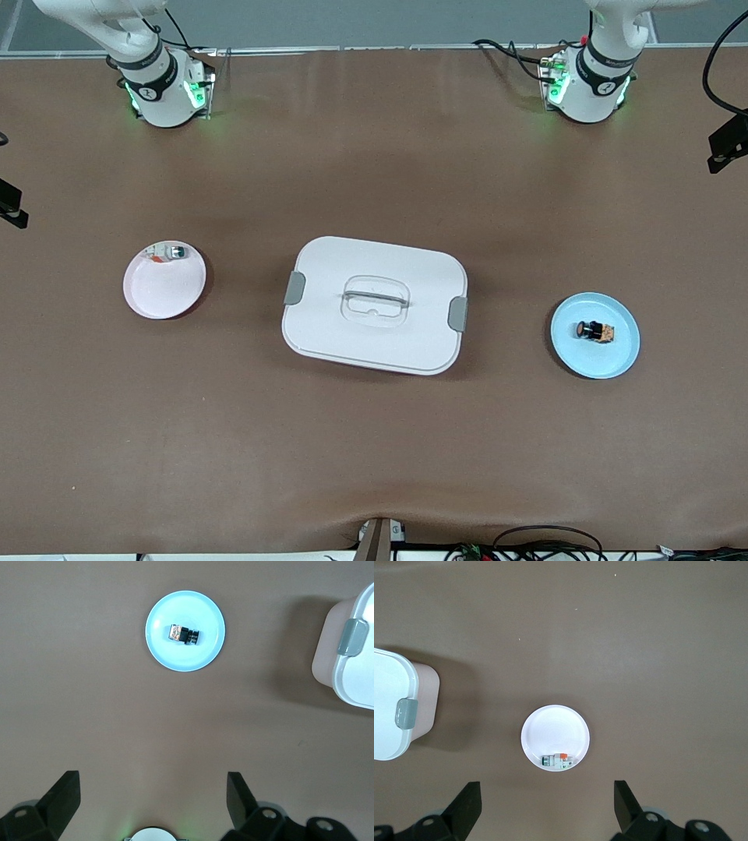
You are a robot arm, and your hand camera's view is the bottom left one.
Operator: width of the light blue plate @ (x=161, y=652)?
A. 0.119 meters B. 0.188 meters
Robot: B. 0.188 meters
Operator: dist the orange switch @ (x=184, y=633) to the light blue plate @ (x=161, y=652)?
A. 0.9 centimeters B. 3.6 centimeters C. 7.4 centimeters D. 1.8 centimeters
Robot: C. 7.4 centimeters
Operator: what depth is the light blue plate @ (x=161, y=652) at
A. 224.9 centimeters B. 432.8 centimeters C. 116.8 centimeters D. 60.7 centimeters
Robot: D. 60.7 centimeters
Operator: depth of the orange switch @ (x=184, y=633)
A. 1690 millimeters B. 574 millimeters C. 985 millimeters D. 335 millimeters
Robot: B. 574 millimeters
